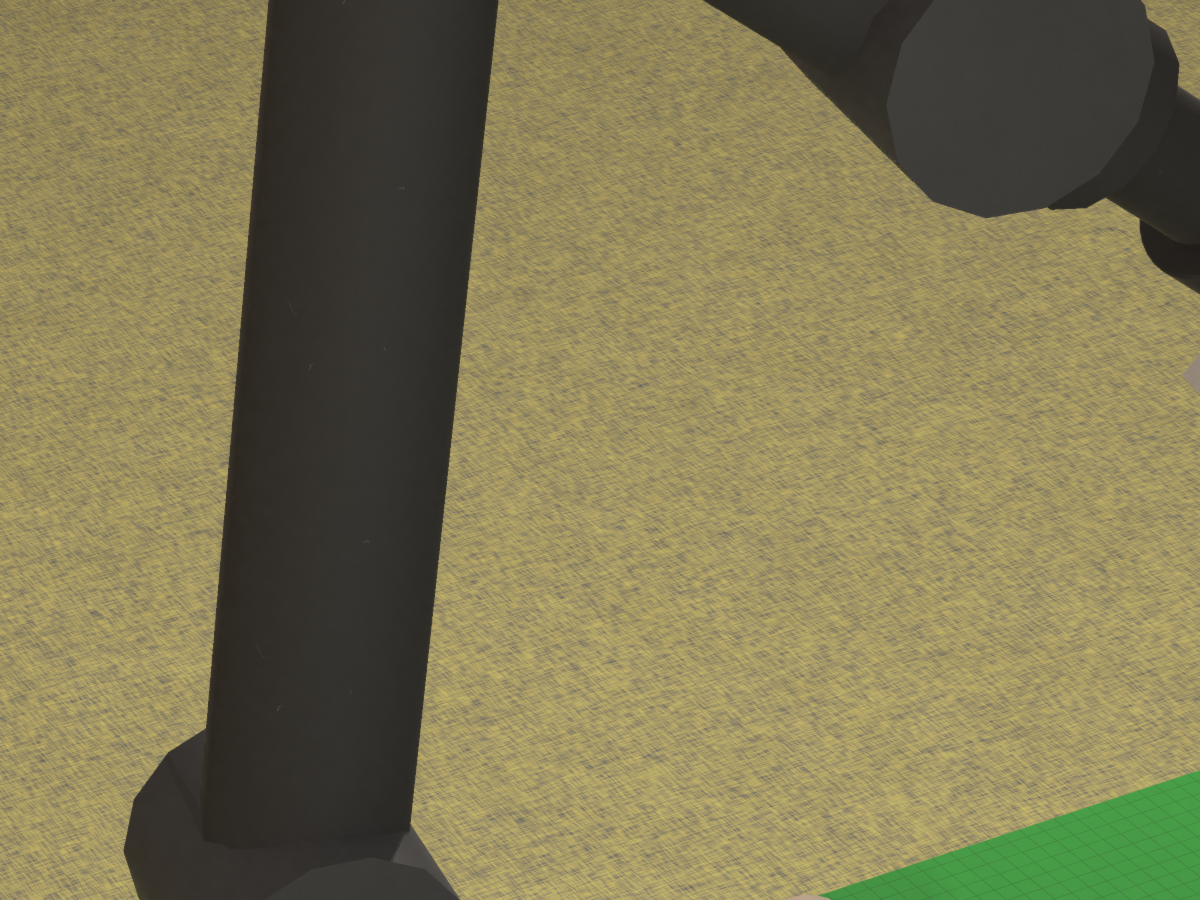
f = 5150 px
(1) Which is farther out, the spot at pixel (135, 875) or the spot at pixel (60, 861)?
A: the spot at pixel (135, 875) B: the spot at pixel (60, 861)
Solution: B
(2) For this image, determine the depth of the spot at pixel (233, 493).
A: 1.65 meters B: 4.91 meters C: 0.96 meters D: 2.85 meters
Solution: A
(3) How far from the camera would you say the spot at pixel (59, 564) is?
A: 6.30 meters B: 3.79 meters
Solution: B
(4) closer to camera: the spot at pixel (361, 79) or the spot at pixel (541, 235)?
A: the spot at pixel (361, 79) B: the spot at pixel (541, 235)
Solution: A
